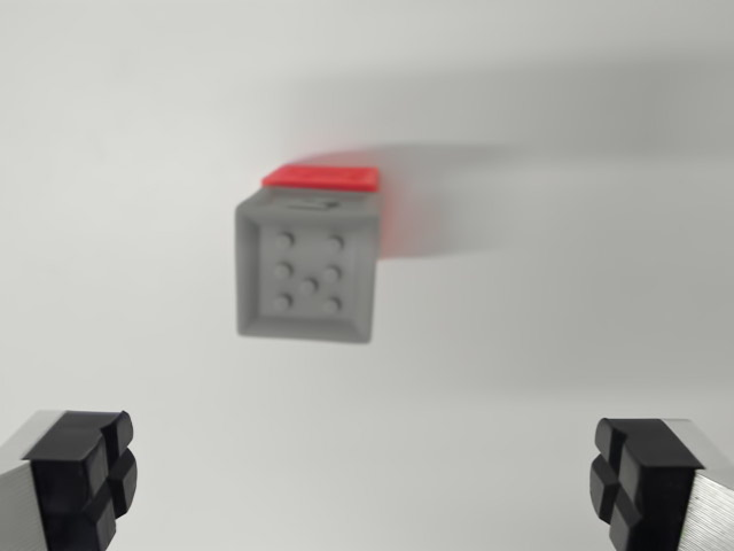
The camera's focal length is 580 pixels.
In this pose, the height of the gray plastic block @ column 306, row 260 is 10.6 centimetres.
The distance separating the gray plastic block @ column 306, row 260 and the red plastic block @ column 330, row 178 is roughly 8.7 centimetres.
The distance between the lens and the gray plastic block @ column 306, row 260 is 23.4 centimetres.
